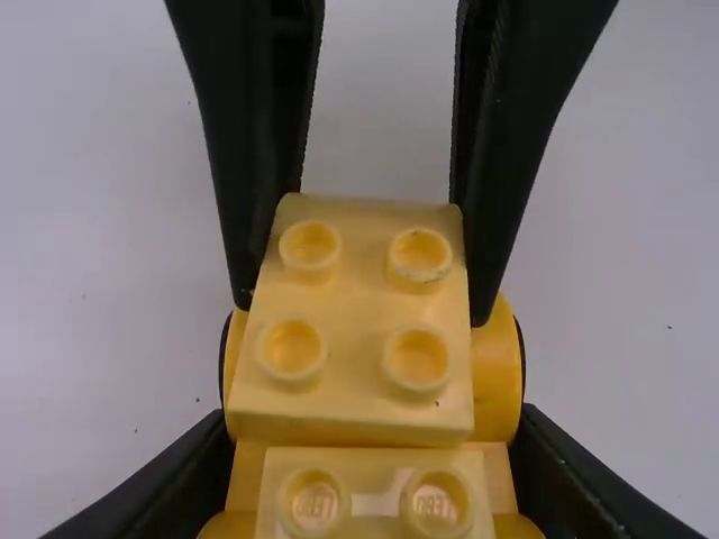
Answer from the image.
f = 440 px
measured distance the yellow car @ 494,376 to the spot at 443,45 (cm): 17.6
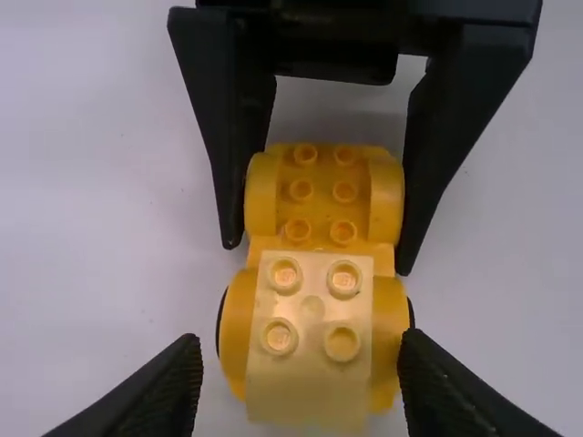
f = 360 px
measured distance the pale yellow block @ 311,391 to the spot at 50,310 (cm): 11.7
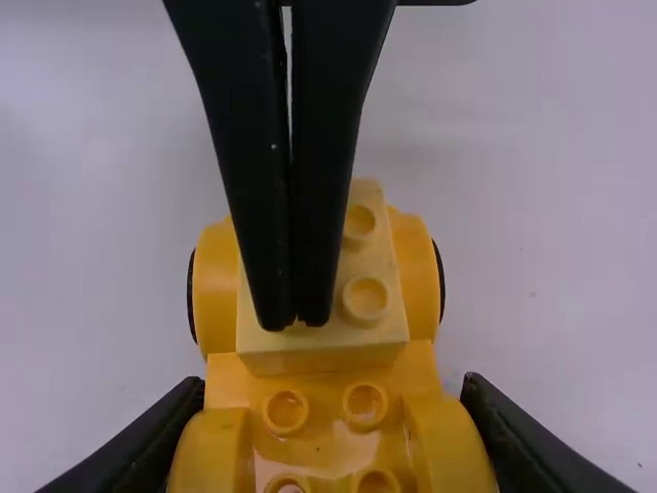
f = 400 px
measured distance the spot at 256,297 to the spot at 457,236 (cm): 8.8
